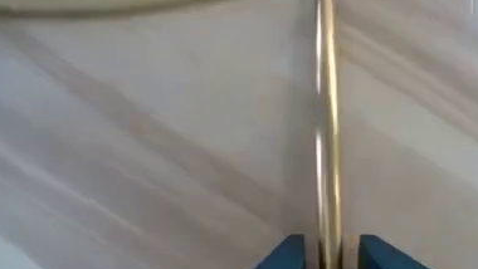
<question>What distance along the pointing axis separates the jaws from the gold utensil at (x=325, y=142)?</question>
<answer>~0.028 meters</answer>
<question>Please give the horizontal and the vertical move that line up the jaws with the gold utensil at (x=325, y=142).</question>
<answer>left 0.002 meters, up 0.022 meters</answer>
